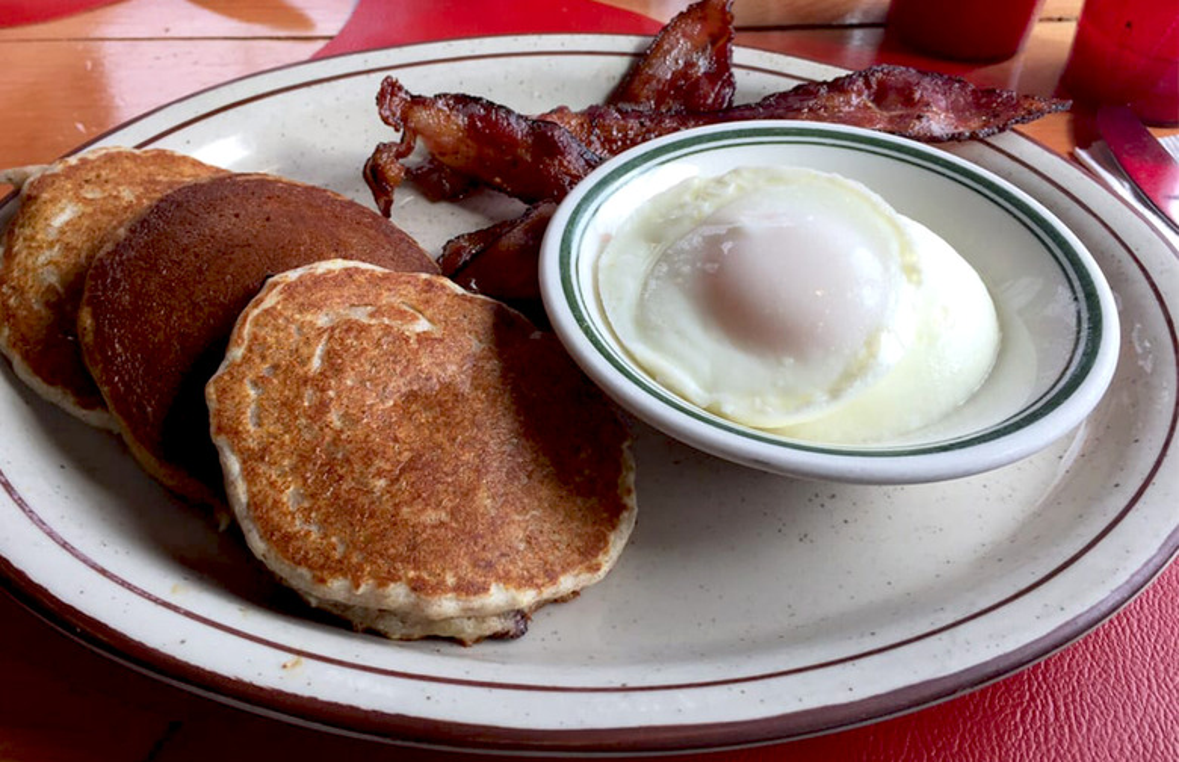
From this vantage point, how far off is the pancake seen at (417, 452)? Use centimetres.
26.2
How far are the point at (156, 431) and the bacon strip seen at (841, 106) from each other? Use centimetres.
20.2
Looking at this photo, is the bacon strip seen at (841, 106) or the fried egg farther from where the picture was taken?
bacon strip
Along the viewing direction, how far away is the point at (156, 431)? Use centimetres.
27.2
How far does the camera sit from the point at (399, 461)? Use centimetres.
26.0
